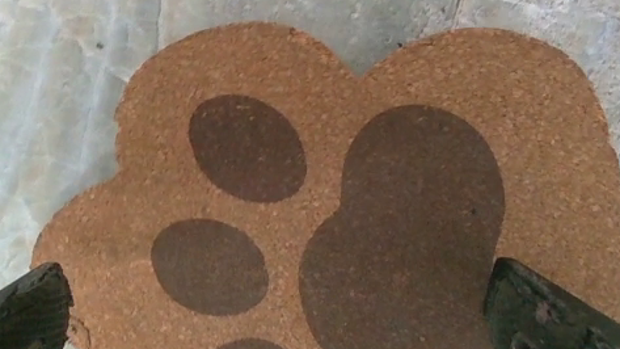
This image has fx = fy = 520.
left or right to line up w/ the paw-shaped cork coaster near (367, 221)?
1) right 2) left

1

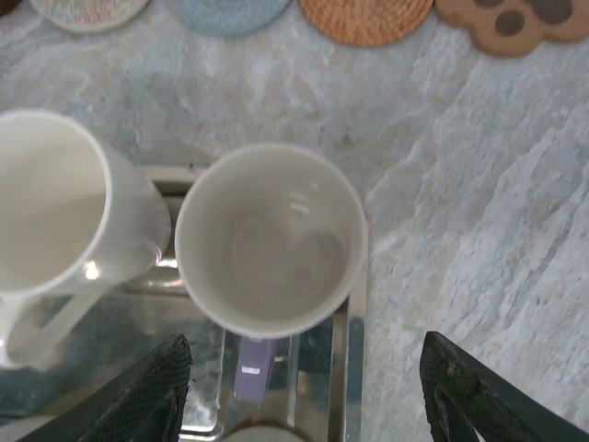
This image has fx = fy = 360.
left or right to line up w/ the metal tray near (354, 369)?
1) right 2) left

1

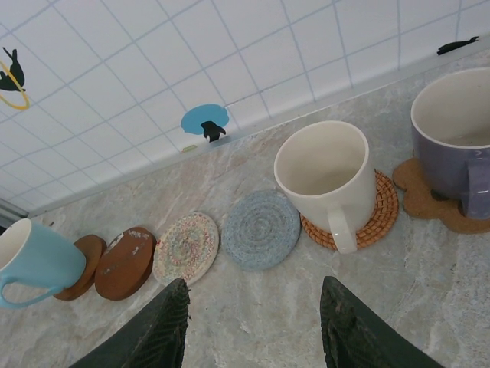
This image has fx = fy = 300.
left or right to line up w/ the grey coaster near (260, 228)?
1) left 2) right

2

